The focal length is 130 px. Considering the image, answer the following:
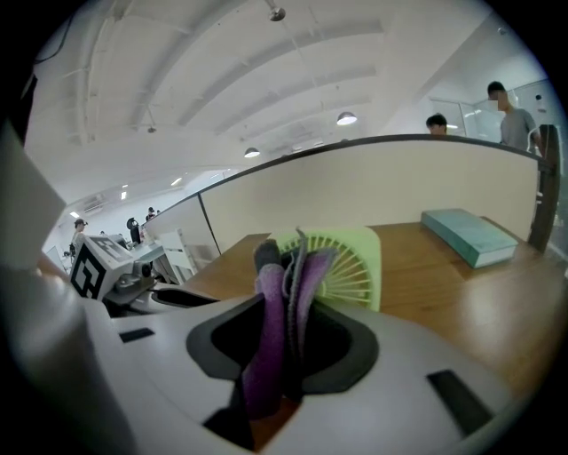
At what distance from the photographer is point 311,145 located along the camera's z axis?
5.338 meters

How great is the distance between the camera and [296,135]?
514.7cm

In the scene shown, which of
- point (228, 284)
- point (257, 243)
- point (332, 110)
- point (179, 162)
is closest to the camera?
point (228, 284)

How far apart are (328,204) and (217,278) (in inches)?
15.92

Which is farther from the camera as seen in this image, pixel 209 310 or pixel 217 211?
pixel 217 211

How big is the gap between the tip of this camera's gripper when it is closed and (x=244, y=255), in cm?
33.8

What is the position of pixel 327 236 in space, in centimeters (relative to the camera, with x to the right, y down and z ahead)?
(4.4, 1.0, 13.7)

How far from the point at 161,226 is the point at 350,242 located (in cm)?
160.2

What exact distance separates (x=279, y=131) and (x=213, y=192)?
5.241m

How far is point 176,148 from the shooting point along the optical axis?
9.695ft

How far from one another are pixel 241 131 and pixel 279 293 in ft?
18.512

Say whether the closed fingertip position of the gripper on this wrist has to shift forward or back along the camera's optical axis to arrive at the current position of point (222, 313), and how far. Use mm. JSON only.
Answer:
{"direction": "back", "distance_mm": 41}

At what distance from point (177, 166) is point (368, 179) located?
473.1 centimetres

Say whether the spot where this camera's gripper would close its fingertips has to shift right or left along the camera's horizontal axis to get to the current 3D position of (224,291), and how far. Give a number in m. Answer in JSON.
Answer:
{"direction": "left", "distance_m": 0.129}

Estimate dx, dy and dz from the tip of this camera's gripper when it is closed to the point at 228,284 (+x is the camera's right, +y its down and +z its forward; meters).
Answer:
(-0.127, 0.083, 0.182)

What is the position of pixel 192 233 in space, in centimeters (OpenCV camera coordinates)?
(-64.5, 3.9, 81.9)

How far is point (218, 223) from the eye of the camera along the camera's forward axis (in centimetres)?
66.8

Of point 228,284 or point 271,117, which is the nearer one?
point 228,284

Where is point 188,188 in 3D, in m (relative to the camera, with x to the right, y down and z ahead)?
(-4.570, -1.839, 5.400)

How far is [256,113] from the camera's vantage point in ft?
11.190

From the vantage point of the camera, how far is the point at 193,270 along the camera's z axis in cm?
63.8

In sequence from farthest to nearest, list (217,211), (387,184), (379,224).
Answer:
1. (217,211)
2. (379,224)
3. (387,184)

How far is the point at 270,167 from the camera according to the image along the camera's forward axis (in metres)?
0.459

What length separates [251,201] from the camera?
21.24 inches

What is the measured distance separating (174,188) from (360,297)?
7316 millimetres

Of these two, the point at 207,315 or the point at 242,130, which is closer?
the point at 207,315

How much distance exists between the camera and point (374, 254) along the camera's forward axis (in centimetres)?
10.9
